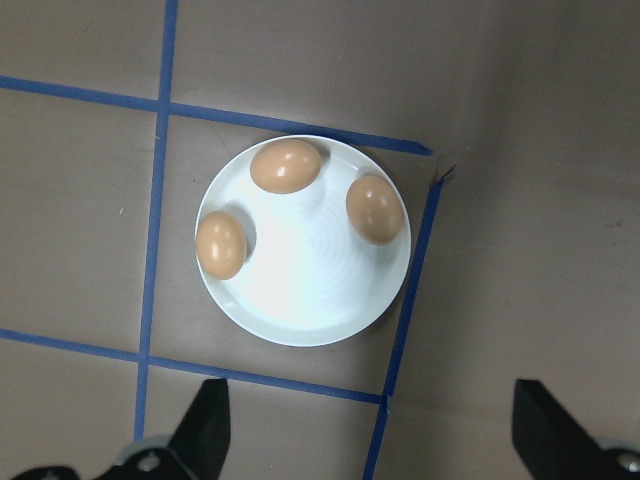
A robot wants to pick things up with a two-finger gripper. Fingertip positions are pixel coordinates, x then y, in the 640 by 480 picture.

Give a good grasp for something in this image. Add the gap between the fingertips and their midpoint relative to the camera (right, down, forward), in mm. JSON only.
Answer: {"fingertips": [[309, 242], [408, 203]], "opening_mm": 90, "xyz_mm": [29, -15, 391]}

